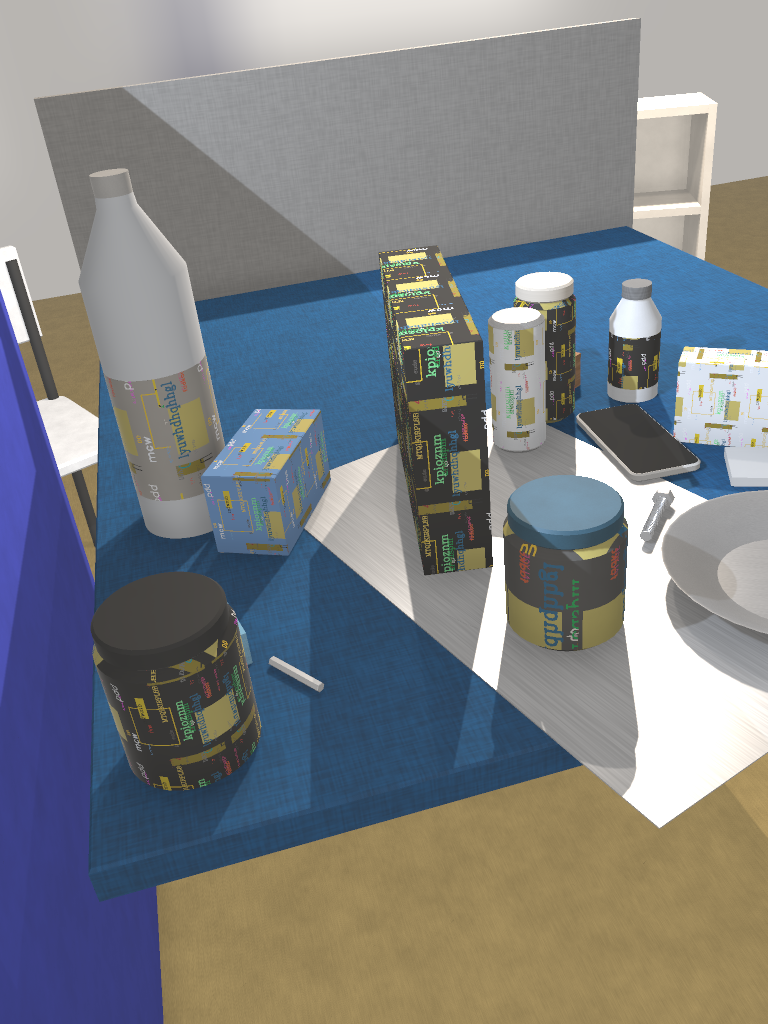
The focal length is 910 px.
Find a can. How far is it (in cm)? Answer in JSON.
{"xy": [517, 379], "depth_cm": 85.9}
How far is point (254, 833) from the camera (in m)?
0.543
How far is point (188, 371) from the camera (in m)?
0.764
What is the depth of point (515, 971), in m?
1.397
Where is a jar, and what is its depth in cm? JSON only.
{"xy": [565, 562], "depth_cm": 59.8}
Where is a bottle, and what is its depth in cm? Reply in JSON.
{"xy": [151, 358], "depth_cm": 74.2}
